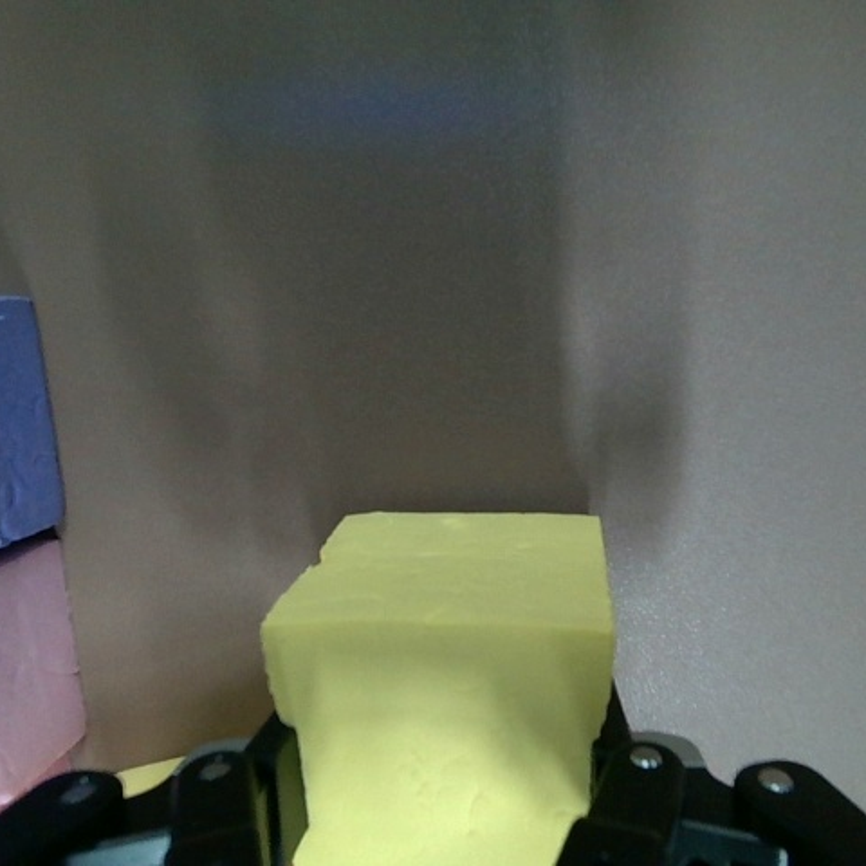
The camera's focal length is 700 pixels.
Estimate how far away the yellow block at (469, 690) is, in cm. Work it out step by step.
Physical span ≈ 5.8 cm
Opposite edges: (271, 690), (608, 690)
Span in the image = 608 − 271 = 337 px
Depth = focal length × physical span / span in the image = 700 × 5.8 / 337 = 12.0 cm
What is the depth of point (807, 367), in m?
0.17
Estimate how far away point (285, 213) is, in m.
0.17
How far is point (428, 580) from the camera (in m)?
0.13
